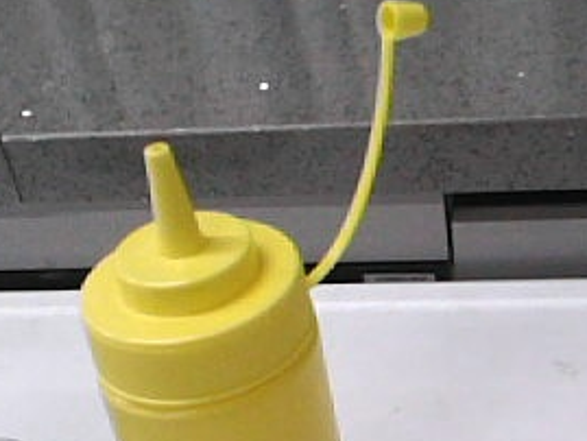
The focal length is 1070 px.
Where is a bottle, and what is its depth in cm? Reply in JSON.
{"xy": [197, 313], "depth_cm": 28.4}
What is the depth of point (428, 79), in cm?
55.4
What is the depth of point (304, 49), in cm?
61.0
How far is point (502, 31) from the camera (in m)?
0.597
